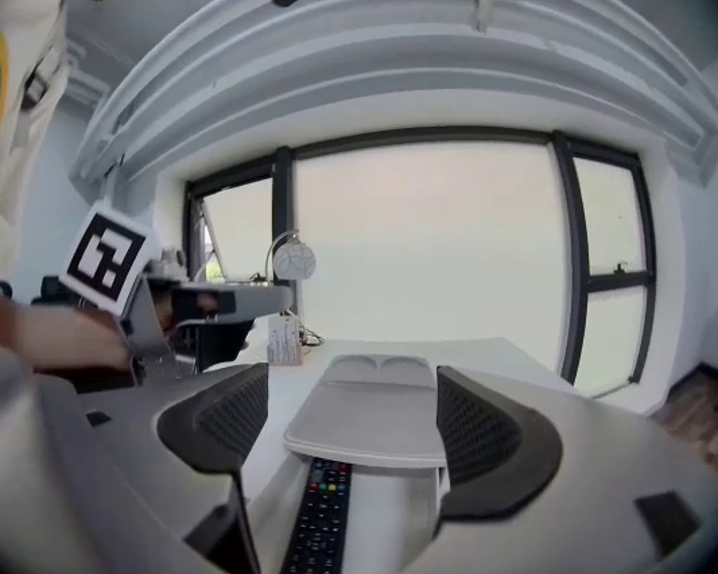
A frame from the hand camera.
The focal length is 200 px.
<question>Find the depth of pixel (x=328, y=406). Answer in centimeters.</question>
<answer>27.5 centimeters.</answer>
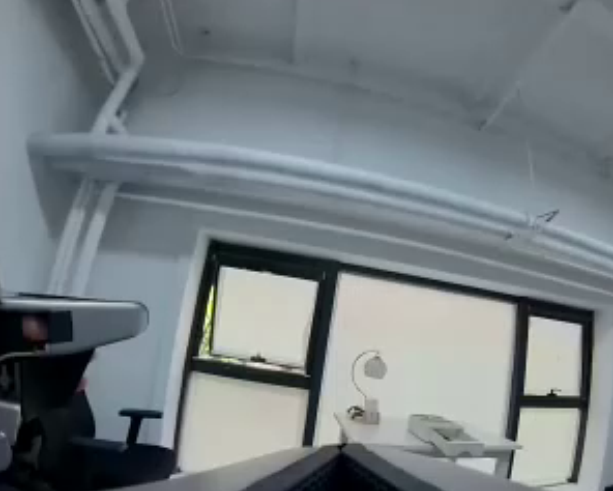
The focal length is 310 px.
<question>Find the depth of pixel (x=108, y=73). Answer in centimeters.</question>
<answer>196.0 centimeters.</answer>
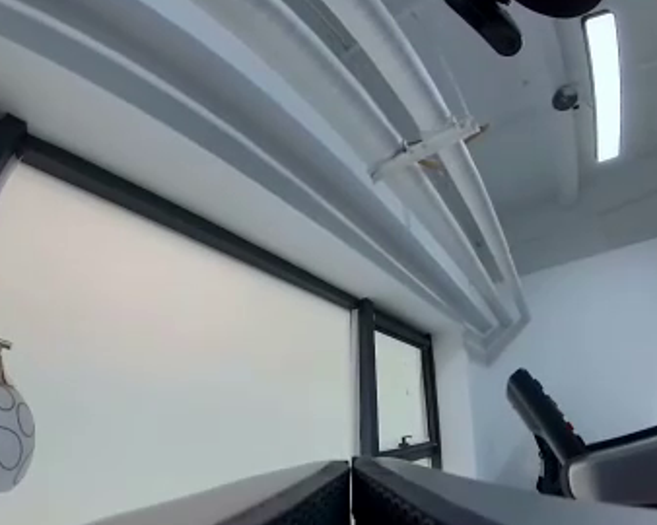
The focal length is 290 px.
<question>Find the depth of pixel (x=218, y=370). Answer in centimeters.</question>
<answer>93.1 centimeters.</answer>
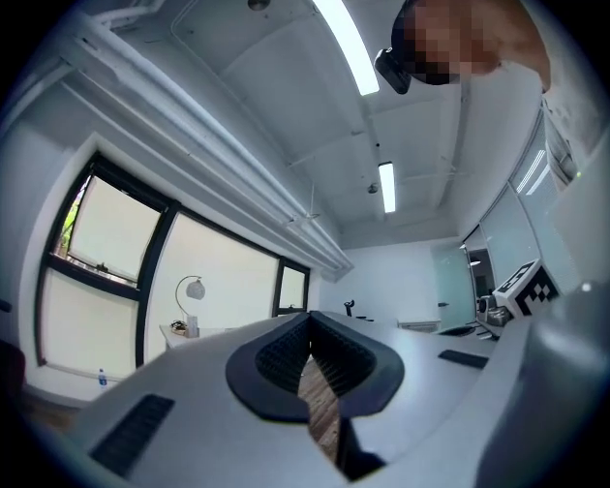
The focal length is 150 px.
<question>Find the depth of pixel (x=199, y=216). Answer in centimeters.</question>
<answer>133.6 centimeters.</answer>
